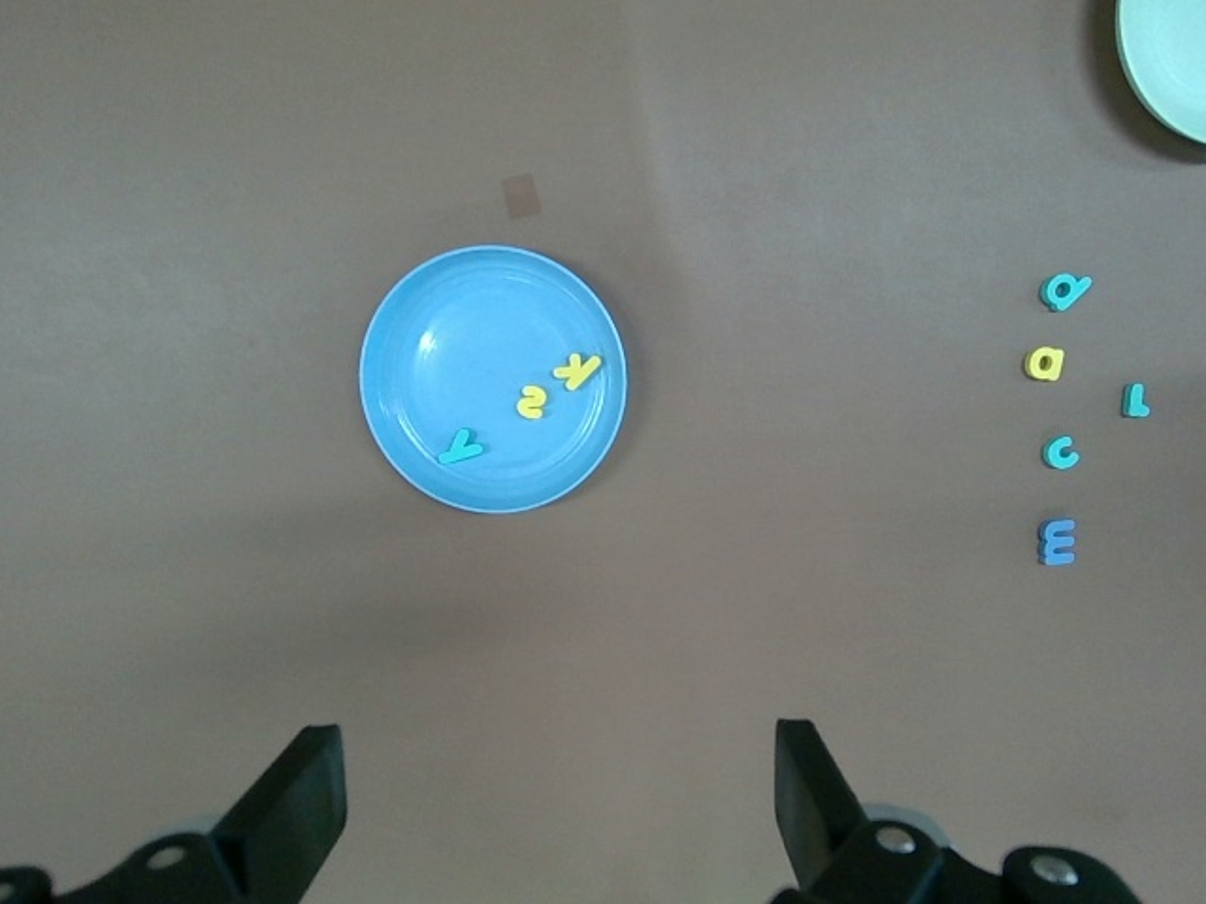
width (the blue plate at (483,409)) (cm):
20
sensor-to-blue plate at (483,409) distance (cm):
56
